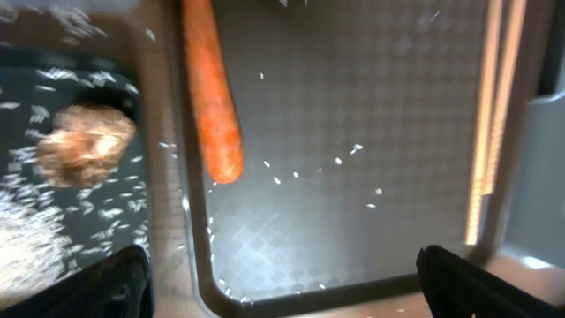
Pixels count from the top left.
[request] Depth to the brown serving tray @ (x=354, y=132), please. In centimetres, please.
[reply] 23.7 cm
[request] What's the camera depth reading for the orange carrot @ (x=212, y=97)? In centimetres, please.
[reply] 18.5 cm
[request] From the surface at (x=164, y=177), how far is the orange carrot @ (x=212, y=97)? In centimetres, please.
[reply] 7.3 cm
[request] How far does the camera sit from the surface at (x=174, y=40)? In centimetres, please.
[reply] 19.1 cm
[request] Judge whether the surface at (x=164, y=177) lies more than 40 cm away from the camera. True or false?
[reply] false
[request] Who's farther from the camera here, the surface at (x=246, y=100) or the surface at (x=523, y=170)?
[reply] the surface at (x=523, y=170)
